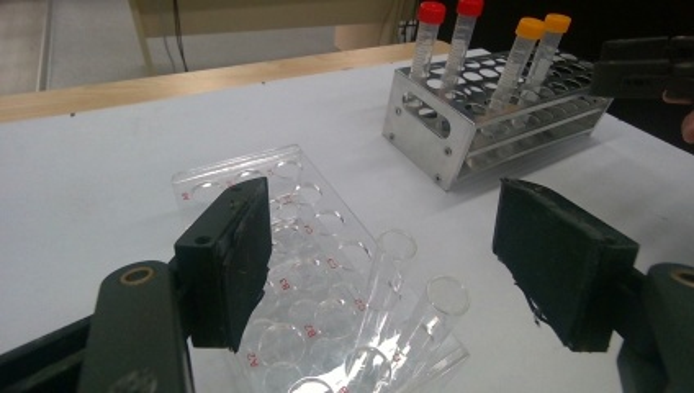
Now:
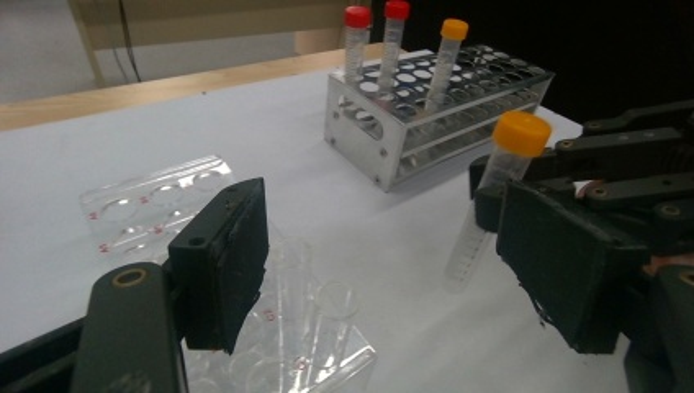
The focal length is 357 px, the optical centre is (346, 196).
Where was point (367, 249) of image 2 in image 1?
[429, 247]
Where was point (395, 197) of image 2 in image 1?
[456, 196]
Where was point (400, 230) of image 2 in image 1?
[461, 230]
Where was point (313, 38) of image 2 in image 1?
[353, 33]
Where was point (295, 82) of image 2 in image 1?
[351, 76]
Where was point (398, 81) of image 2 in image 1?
[464, 79]
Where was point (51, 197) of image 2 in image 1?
[128, 176]
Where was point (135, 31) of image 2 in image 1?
[185, 21]
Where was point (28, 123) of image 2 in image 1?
[102, 105]
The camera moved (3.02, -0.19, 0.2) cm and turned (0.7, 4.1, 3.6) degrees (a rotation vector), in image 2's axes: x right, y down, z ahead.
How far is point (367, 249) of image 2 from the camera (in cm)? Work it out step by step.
In image 1: (429, 247)
Lens distortion: small
With the camera's turn undone = (429, 247) rotated by (-0.7, -4.1, -3.6) degrees = (406, 246)
Parallax in x = 406 − 367 = 39 px
Pixels from centre = 406 − 346 = 60 px
Depth = (focal length × move right − pixels from centre × move ahead) ÷ parallax = (357 × 3.02 − 60 × 0.2) ÷ 39 = (1078.14 − 12) ÷ 39 = 1066.14 ÷ 39 = 27.3 cm
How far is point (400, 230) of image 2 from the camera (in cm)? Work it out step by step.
In image 1: (461, 230)
Lens distortion: small
With the camera's turn undone = (461, 230) rotated by (-0.7, -4.1, -3.6) degrees = (436, 227)
Parallax in x = 436 − 400 = 36 px
Pixels from centre = 436 − 346 = 90 px
Depth = (focal length × move right − pixels from centre × move ahead) ÷ parallax = (357 × 3.02 − 90 × 0.2) ÷ 36 = (1078.14 − 18) ÷ 36 = 1060.14 ÷ 36 = 29.4 cm
